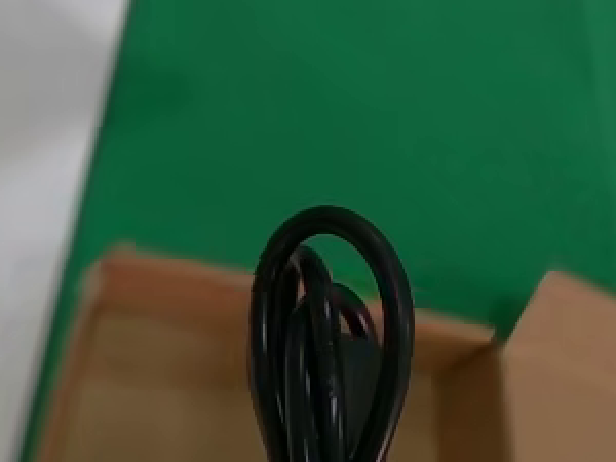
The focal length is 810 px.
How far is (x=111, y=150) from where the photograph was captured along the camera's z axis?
0.396m

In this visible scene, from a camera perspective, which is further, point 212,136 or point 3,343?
point 212,136

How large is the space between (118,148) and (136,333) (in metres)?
0.099

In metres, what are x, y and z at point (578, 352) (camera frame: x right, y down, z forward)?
(0.127, 0.057, 0.386)

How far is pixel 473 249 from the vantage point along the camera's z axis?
443mm

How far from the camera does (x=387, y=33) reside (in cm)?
48.9

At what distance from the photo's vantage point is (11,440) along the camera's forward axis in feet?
1.054

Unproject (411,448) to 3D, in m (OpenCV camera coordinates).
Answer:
(0.048, 0.102, 0.380)

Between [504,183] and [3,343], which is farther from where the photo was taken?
[504,183]

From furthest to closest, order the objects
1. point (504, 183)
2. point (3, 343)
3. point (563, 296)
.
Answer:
1. point (504, 183)
2. point (563, 296)
3. point (3, 343)

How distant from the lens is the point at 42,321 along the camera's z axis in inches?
13.67

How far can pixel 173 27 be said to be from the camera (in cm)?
44.0

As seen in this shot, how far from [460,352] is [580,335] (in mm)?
63

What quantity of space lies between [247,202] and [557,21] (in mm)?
274

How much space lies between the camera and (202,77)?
0.432 meters

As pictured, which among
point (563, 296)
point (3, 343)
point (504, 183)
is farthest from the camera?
point (504, 183)

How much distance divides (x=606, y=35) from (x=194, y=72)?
301 mm

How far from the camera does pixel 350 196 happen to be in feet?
1.412

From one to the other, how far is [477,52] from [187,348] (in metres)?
0.273

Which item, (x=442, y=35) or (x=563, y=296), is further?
(x=442, y=35)

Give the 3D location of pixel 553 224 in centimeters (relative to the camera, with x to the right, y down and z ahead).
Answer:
(14.1, -0.4, 46.9)

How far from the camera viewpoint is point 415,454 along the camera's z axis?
379 millimetres

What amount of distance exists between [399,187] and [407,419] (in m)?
0.128
